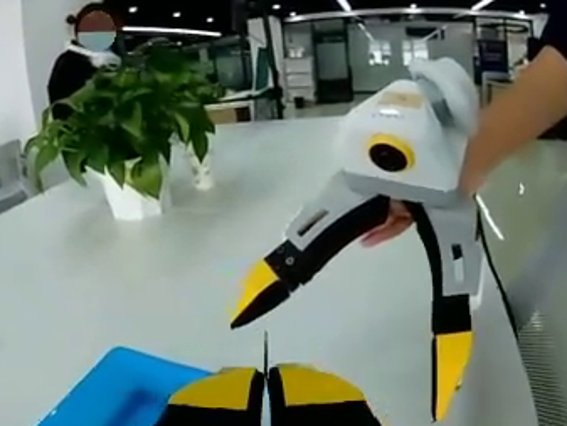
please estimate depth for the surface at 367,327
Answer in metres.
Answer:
0.341 metres from the camera.
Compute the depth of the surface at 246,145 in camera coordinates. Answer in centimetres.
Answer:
124.8 centimetres, roughly.
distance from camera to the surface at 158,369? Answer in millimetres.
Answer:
The depth is 249 millimetres.
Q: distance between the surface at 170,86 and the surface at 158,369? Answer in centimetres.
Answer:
Best guess: 48.9 centimetres.
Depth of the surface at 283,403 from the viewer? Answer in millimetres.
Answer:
The camera is 84 millimetres from the surface at 283,403.
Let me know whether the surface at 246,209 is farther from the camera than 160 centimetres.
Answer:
Nope.
